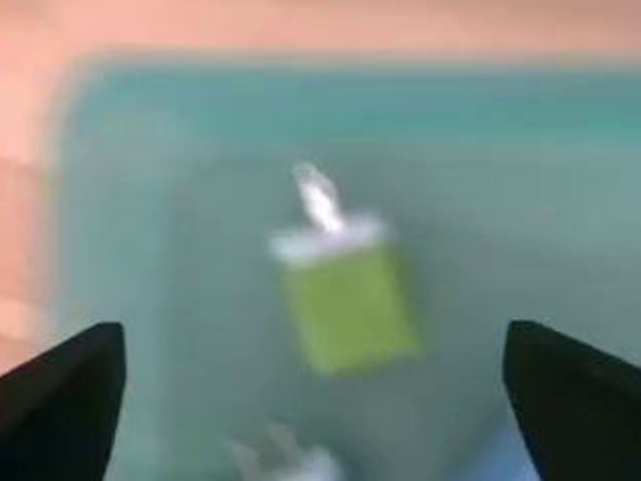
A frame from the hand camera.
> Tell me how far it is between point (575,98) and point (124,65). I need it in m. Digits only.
0.143
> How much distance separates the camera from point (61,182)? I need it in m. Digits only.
0.215
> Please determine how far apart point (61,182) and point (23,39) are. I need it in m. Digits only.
0.052
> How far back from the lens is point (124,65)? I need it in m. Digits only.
0.214
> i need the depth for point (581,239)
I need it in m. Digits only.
0.203
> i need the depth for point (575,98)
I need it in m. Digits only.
0.203
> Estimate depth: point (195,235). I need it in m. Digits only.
0.211
